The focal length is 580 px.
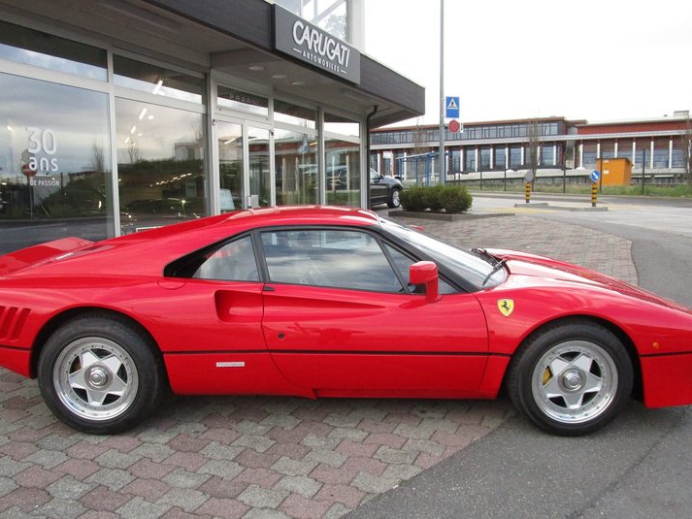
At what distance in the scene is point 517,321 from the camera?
124 inches

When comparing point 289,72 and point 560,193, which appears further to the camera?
point 560,193

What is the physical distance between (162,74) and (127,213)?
2.03m

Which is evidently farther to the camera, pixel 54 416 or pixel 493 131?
pixel 493 131

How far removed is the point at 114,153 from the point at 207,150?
6.21 ft

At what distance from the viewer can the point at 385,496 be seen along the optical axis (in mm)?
2643

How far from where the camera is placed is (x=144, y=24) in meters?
6.71

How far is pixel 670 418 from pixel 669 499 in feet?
3.13

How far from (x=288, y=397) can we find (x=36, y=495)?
1.57 meters

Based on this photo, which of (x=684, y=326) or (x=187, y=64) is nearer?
(x=684, y=326)

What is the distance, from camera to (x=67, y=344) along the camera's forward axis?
10.6 ft

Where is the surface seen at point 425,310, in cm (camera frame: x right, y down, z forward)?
(44, 28, 319)

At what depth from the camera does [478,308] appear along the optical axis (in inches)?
125

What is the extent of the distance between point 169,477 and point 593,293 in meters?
2.45

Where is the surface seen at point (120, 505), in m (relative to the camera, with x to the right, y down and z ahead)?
(-1.00, 1.10, 2.59)

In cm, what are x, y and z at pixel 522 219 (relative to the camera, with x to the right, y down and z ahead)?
(486, -109, 1604)

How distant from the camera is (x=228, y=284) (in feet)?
10.9

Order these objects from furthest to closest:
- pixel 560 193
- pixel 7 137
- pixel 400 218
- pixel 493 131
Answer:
pixel 493 131, pixel 560 193, pixel 400 218, pixel 7 137

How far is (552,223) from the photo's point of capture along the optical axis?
14817mm

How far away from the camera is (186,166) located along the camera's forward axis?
8607 mm

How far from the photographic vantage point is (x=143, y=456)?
10.0ft

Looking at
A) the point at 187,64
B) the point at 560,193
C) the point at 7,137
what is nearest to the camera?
the point at 7,137

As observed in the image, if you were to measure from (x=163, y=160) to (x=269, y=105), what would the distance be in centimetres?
287
